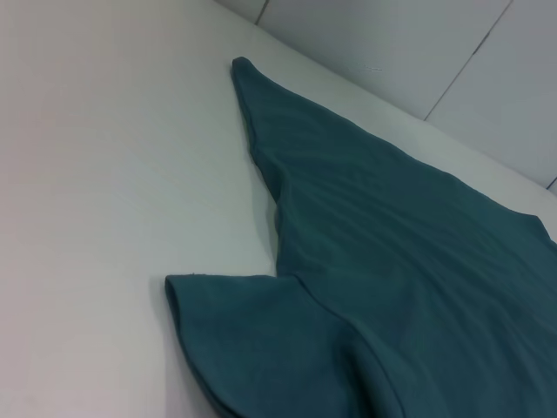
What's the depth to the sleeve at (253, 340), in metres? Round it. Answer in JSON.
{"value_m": 0.26}
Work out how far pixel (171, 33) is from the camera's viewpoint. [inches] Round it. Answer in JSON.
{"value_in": 25}
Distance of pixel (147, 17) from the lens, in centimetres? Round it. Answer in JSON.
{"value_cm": 62}
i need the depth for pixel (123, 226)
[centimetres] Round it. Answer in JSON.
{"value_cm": 28}
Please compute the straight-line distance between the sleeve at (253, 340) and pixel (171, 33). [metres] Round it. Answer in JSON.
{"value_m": 0.47}
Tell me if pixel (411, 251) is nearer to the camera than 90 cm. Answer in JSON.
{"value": true}
